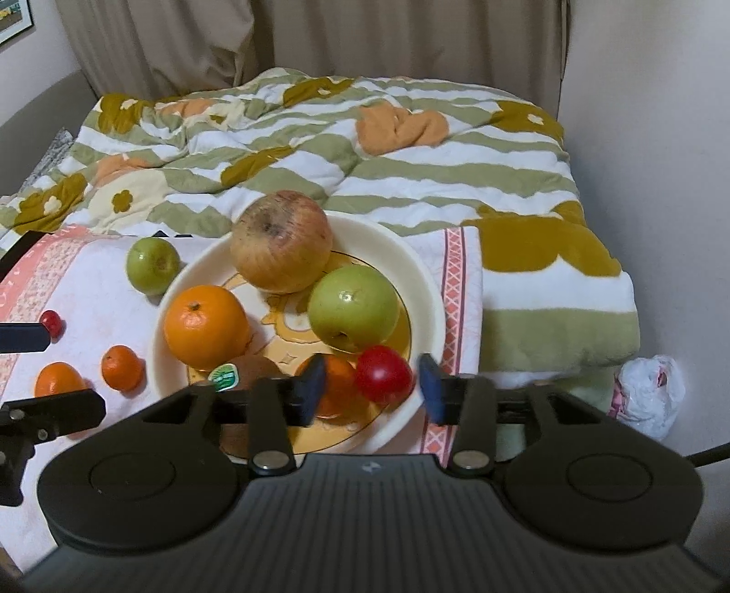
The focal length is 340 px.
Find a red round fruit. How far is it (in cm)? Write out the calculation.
Position in the image: (382, 374)
Edges: (363, 396), (402, 357)
Size in the image = sqrt((402 - 363)**2 + (396 - 357)**2) = 55 px
Physical size ~ 3.0 cm
Depth = focal length * physical size / size in the image = 340 * 3.0 / 55 = 18.5 cm
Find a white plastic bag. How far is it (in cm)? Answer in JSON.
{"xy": [648, 392], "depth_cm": 40.5}
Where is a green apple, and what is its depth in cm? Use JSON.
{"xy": [351, 308], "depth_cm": 18.9}
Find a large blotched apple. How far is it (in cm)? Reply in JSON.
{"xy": [281, 242], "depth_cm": 20.5}
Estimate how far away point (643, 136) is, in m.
0.493
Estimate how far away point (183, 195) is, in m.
0.686
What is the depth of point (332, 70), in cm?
116.9
